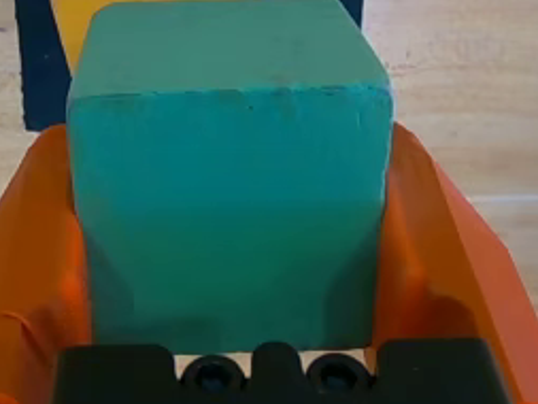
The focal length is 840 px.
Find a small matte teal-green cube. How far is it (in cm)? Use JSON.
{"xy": [232, 122], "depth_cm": 10.7}
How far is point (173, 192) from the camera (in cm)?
11.1
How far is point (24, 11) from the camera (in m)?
0.246
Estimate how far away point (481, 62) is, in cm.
25.1
